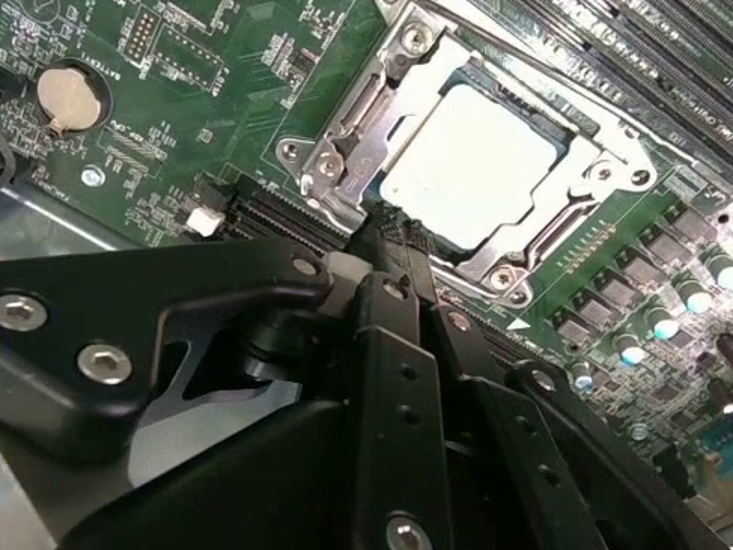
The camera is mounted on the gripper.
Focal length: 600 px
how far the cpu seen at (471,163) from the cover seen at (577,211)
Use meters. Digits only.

0.038

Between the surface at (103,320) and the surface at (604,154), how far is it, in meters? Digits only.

0.153

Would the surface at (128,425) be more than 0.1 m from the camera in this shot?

No.

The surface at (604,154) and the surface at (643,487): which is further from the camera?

surface at (604,154)

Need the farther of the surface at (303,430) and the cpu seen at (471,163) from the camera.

cpu seen at (471,163)

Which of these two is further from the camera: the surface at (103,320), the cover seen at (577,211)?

cover seen at (577,211)

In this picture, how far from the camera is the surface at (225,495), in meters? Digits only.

0.066

